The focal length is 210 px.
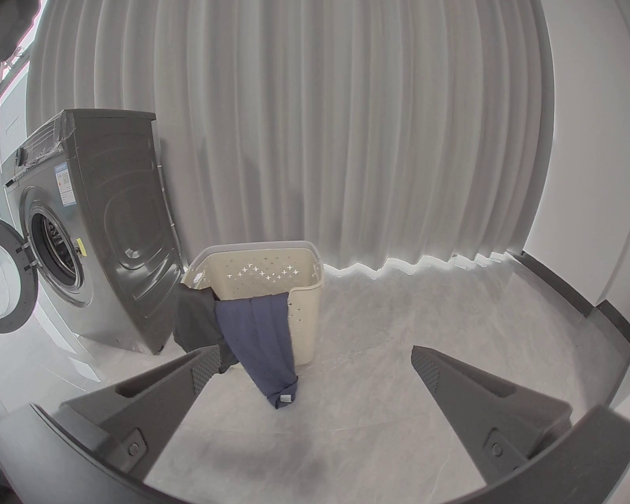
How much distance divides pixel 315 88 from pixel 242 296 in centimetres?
86.5

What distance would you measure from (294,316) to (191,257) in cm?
78.2

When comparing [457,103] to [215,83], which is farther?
[457,103]

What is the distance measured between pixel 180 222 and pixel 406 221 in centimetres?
116.1

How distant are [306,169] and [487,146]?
3.250ft

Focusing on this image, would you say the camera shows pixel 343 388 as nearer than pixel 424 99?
Yes

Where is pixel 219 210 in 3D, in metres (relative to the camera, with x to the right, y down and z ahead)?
(-0.447, -0.193, 0.894)

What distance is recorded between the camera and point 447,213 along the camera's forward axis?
1041 mm

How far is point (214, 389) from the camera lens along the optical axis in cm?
54.7

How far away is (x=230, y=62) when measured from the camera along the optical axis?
631 millimetres

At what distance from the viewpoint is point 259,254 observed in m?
0.682

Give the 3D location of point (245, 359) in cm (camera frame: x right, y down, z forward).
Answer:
(-18.3, 28.7, 49.5)

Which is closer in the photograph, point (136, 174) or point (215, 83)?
point (136, 174)

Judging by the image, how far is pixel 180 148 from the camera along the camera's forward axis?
2.501ft

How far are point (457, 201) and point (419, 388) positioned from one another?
37.22 inches

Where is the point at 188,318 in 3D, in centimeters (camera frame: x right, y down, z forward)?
(-30.6, 16.5, 43.9)

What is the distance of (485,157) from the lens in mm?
861

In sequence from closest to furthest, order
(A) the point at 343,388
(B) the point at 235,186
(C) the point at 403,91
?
(A) the point at 343,388
(C) the point at 403,91
(B) the point at 235,186

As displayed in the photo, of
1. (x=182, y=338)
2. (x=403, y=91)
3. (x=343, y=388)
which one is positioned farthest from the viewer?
(x=403, y=91)

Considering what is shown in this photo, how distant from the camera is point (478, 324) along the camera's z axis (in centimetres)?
75.7

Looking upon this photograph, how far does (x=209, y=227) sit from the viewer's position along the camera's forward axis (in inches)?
38.48

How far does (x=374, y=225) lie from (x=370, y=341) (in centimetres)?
55.9

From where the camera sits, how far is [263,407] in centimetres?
51.5
